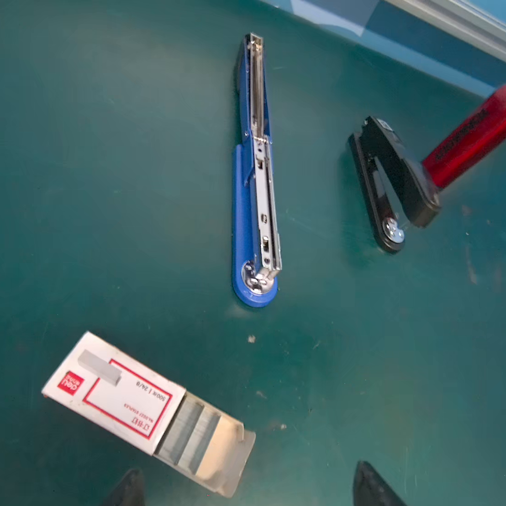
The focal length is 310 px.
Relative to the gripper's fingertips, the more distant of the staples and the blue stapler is the blue stapler.
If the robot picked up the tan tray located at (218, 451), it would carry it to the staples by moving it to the left in the frame.
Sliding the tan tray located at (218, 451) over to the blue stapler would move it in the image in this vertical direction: up.
